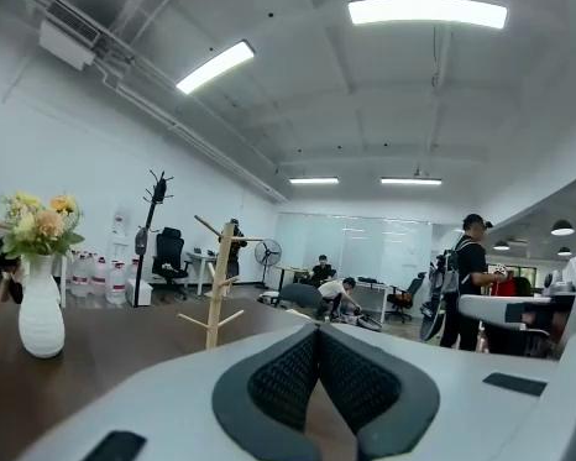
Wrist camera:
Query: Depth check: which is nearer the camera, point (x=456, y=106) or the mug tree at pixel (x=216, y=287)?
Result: I'd say the mug tree at pixel (x=216, y=287).
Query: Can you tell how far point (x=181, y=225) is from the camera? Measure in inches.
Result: It's about 132 in away.
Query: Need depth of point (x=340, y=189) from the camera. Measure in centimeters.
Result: Close to 504 cm.
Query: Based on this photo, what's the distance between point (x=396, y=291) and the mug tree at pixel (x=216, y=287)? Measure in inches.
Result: Estimated: 170 in.
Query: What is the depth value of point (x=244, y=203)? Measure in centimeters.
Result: 474 cm.
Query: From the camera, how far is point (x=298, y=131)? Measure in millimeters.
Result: It's about 3835 mm away.
